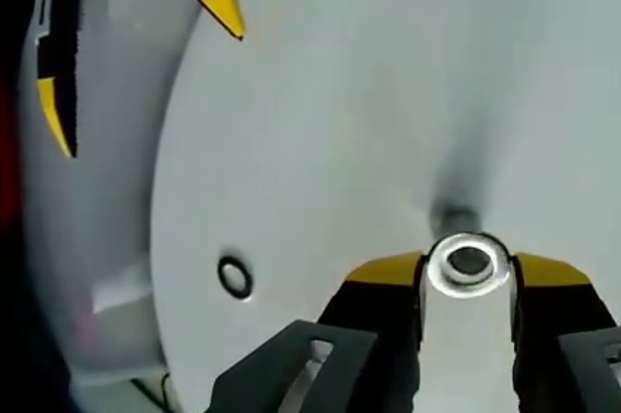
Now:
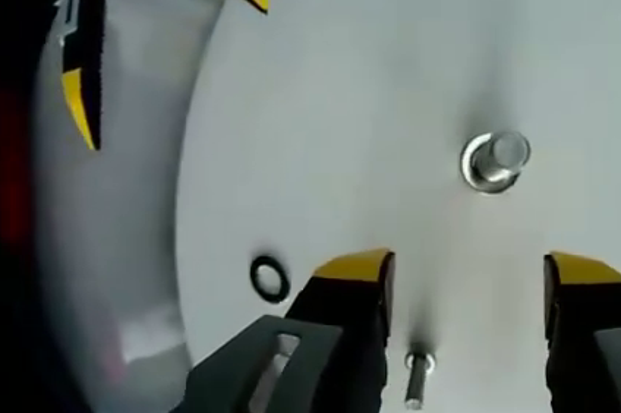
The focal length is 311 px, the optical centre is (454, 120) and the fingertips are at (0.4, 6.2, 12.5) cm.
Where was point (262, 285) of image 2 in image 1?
[228, 282]
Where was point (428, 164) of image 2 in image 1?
[401, 192]
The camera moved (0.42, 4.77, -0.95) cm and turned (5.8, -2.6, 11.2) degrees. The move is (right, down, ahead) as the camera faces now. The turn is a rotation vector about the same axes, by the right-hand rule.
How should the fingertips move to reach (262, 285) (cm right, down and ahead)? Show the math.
Same point in image 1: (228, 282)
Lens distortion: too large to triangulate
Depth by eye ≈ 16.6 cm
Right of the camera ≈ -13.6 cm
Down from the camera ≈ 11.7 cm
Offset = (right, down, depth) - fingertips = (-13.6, 11.7, 16.6) - (0.4, 6.2, 12.5) = (-14.0, 5.5, 4.1) cm
If I closed now, would that point be between the fingertips? no
